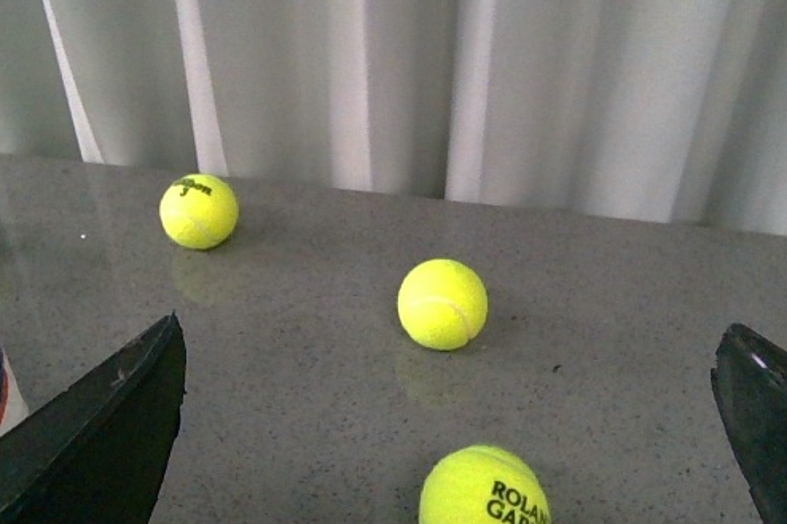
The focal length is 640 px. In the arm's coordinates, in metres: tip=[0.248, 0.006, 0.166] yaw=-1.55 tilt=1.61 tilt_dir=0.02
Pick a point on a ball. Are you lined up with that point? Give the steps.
Ball: pixel (485, 513)
Going straight down, the gripper lands: below the picture
Gap right in the picture ≈ 0.036 m
Gap up in the picture ≈ 0.125 m
Picture right, in the arm's axes = (cos(yaw), sin(yaw)) = (cos(-1.55), sin(-1.55)) = (0.021, -1.000)
Picture up, in the arm's axes = (-sin(yaw), cos(yaw)) = (1.000, 0.021)
Move = gap right * picture right + gap up * picture up = 0.036 * (0.021, -1.000) + 0.125 * (1.000, 0.021) = (0.126, -0.033) m
New position = tip + move = (0.248, 0.006) + (0.126, -0.033) = (0.374, -0.027) m
Distance to move = sqrt(0.126^2 + (-0.033)^2) = 0.130 m
Lined up (within 0.02 m)? 0.130 >= 0.02, so no
